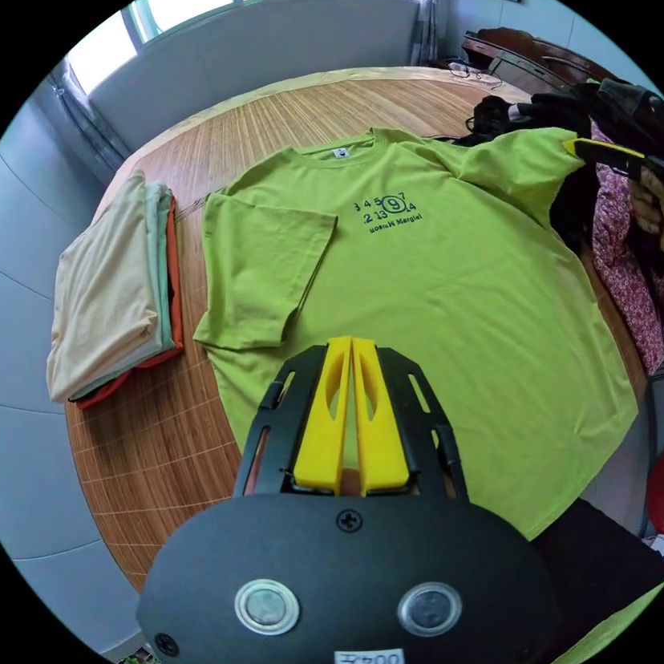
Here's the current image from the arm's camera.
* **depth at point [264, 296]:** 11 inches
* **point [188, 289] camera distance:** 12 inches
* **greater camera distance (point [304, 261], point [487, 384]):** point [304, 261]
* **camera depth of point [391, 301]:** 10 inches
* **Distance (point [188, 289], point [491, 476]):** 19 inches
